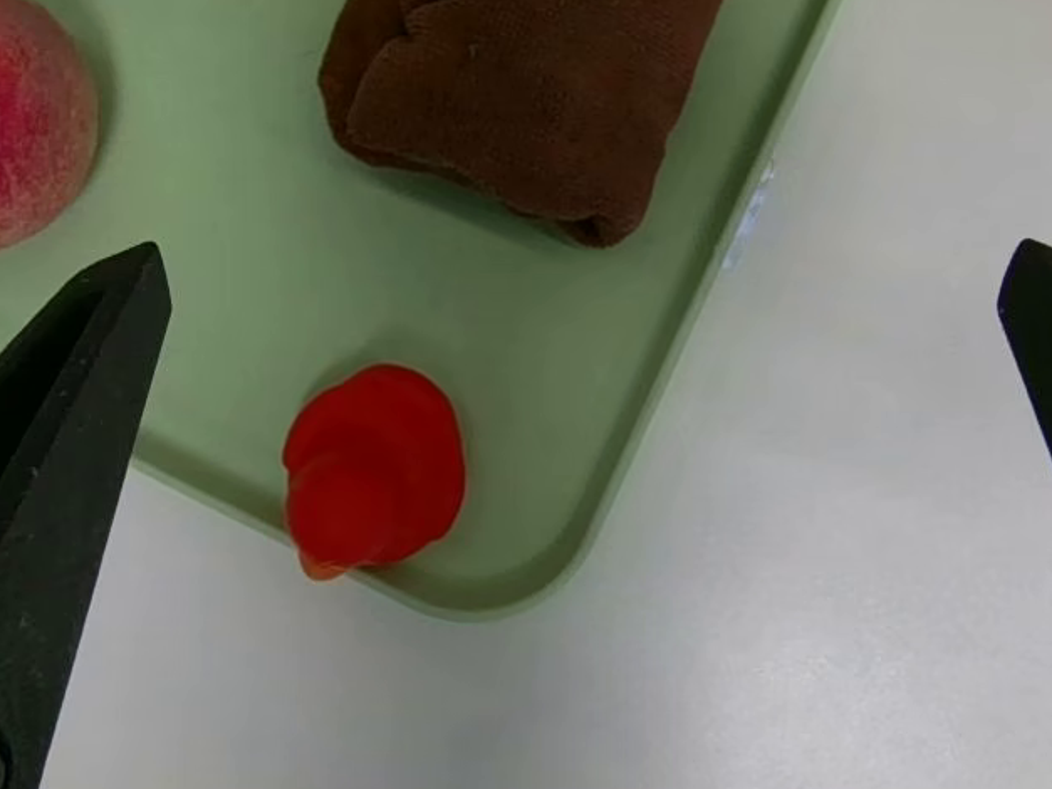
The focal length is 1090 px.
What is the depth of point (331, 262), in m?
0.292
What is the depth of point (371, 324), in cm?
29.0
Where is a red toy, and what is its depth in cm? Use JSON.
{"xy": [378, 440], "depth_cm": 26.4}
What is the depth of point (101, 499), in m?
0.100
